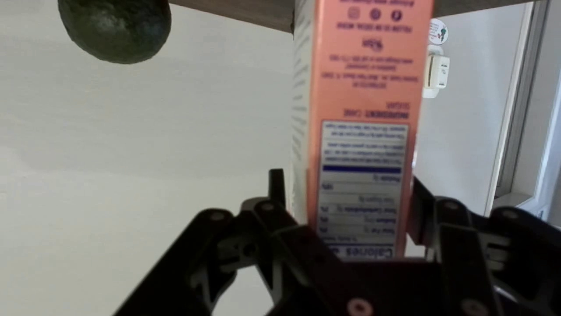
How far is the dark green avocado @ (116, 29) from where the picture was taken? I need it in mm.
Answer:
195 mm
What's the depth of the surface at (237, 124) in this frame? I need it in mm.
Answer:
504 mm
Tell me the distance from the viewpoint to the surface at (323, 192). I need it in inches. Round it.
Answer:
5 in
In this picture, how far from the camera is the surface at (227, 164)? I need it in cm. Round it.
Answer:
51 cm
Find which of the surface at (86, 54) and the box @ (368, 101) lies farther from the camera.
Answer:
The surface at (86, 54)
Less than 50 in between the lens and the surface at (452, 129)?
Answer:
Yep
